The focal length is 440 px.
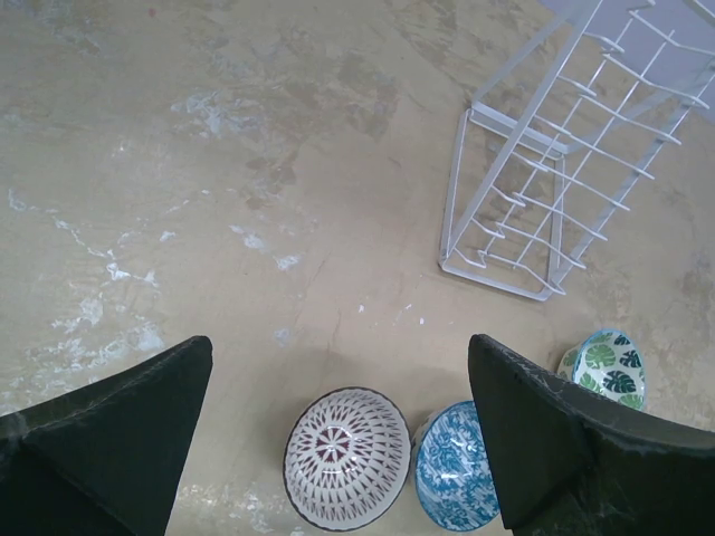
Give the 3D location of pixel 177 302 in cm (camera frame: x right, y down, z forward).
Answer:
(-15.9, 2.6, 37.0)

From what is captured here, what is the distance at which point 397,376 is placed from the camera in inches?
17.57

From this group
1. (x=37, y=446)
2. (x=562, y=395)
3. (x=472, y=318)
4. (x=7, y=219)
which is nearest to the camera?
(x=37, y=446)

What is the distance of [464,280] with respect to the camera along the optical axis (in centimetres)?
49.3

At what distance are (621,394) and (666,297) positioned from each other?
208 mm

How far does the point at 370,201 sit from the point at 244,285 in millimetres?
156

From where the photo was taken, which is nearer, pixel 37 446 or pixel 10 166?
pixel 37 446

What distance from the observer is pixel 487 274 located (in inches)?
19.99

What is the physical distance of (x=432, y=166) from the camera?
1.616 ft

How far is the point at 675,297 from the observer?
64.9 centimetres

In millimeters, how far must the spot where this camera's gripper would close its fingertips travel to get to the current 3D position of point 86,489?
82

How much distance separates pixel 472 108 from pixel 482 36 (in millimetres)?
110

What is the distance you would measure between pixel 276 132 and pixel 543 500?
15.68 inches

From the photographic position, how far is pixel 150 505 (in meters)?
0.104

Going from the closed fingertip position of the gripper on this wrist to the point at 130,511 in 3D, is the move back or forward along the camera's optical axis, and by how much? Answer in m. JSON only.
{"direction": "back", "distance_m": 0.052}

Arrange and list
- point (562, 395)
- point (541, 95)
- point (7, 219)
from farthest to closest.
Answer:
point (541, 95), point (7, 219), point (562, 395)

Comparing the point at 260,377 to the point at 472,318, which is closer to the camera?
the point at 260,377

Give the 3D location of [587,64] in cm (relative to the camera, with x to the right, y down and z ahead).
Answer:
(32.7, -30.3, 62.7)

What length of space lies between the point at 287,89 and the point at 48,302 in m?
0.283

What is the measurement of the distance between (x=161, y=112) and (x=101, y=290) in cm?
16.3

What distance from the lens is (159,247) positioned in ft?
1.208

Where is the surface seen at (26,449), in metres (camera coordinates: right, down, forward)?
(-0.052, 0.027, 0.066)

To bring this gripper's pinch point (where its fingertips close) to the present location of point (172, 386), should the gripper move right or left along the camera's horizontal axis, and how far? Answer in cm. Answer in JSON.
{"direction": "left", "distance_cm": 4.3}

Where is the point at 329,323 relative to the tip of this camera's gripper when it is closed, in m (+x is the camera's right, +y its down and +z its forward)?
(-0.025, 0.025, 0.275)

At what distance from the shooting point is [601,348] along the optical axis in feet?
1.755

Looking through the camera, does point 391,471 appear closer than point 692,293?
Yes

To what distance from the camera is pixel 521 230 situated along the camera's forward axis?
53.6 centimetres
